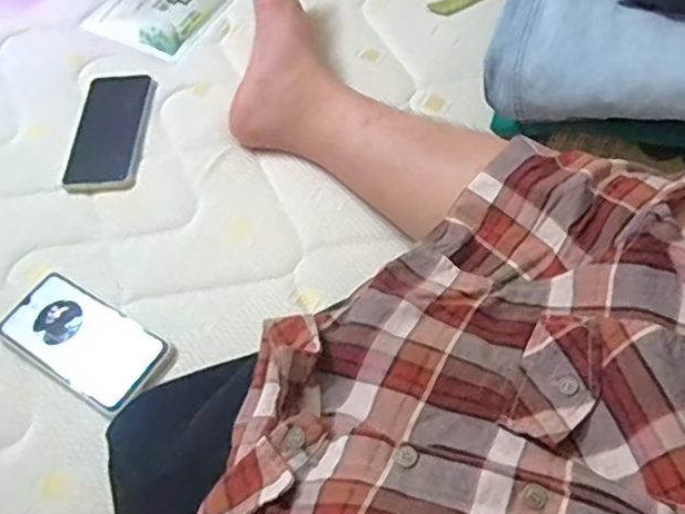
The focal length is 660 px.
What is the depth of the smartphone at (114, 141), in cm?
71.9
